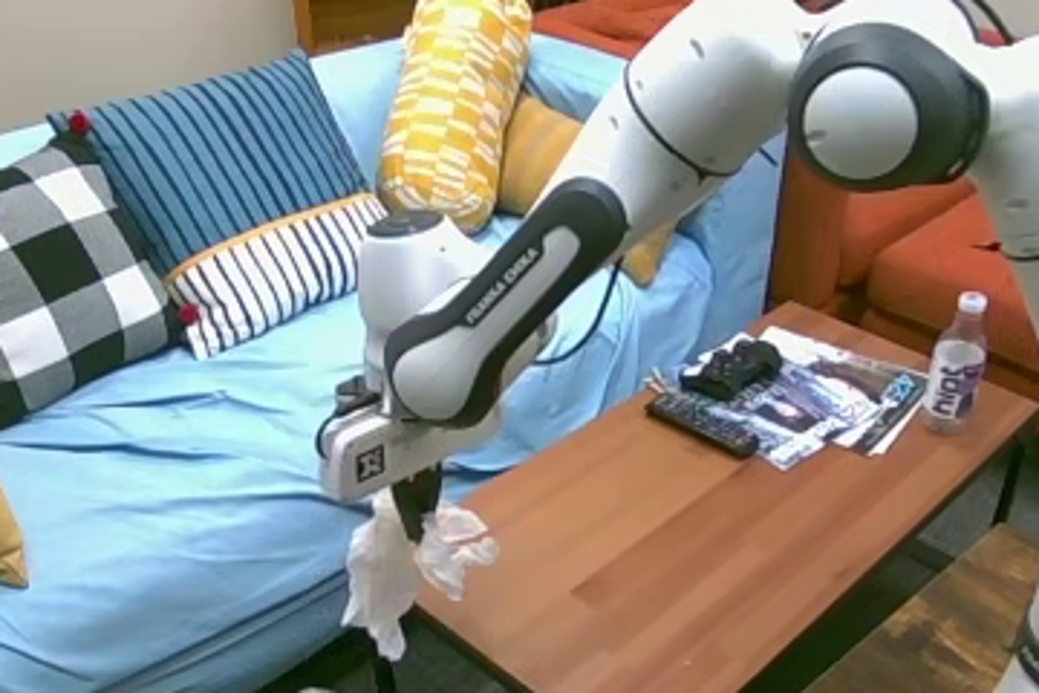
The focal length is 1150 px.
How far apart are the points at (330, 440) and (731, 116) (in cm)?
47.3
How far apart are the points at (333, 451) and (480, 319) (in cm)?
24.5
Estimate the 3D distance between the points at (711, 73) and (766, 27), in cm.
4.6
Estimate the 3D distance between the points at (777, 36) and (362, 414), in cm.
50.7
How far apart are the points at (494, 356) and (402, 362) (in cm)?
8.0
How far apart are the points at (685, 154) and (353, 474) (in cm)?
44.1
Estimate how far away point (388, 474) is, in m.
1.09
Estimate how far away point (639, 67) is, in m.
0.83
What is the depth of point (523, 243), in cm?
85.4
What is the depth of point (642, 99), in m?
0.82
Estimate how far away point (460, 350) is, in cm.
90.0
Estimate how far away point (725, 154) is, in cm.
82.1
